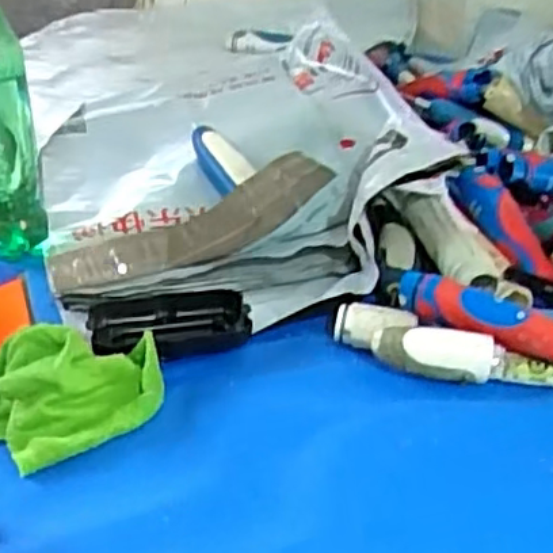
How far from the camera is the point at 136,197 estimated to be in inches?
28.88

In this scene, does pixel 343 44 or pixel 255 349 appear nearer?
pixel 255 349

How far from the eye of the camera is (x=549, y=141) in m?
0.779

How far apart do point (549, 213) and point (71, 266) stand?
15.73 inches

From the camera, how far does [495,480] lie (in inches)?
17.92

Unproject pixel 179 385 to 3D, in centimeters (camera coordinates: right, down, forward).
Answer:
(-6.5, 7.3, 53.9)

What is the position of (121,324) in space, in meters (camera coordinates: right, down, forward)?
(-0.111, 0.034, 0.576)

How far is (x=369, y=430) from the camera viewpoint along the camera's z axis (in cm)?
49.3

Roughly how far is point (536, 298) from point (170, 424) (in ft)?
0.921

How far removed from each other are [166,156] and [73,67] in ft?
1.496

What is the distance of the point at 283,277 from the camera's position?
2.145ft

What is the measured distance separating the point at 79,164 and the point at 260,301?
0.963ft

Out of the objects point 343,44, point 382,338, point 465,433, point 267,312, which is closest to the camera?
point 465,433

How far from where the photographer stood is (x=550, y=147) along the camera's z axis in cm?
77.9

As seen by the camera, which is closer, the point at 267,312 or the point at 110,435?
the point at 110,435

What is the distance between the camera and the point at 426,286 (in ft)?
1.872

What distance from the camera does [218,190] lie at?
71.8 cm

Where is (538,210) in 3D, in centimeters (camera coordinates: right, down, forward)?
(21.7, -5.2, 70.9)

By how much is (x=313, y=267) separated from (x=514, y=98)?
0.339 meters

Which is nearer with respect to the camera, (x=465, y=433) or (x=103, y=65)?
(x=465, y=433)

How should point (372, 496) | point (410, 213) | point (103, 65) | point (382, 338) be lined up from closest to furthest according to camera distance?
point (372, 496) < point (382, 338) < point (410, 213) < point (103, 65)

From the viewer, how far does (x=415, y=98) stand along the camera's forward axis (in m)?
0.901

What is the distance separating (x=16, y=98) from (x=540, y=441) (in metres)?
0.457
